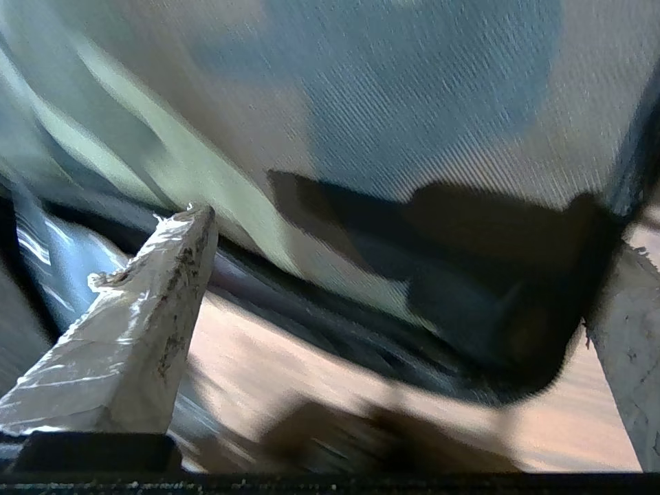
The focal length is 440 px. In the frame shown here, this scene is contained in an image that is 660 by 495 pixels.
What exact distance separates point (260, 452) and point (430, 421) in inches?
13.19

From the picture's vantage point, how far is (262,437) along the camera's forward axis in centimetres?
63.1

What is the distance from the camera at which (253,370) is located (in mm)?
558

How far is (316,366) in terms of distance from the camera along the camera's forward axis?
1.571ft

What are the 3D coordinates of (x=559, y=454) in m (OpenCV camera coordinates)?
(0.189, 0.171, 0.353)

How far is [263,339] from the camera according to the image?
20.17 inches

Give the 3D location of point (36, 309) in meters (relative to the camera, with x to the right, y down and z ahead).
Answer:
(-0.399, 0.084, 0.616)

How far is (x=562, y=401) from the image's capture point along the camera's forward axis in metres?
0.330

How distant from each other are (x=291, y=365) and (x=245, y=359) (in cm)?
7.7

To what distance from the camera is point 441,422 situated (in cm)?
41.1

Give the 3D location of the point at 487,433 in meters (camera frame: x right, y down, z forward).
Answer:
(0.140, 0.166, 0.386)

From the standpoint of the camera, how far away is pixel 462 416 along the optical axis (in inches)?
15.51

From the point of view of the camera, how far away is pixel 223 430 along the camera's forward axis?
2.266 feet

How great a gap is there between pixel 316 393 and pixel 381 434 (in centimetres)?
8.9

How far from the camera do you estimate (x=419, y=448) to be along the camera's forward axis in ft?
1.471

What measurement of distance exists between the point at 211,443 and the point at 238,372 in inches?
9.48

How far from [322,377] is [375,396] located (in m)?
0.067

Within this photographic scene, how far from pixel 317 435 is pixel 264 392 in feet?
0.286
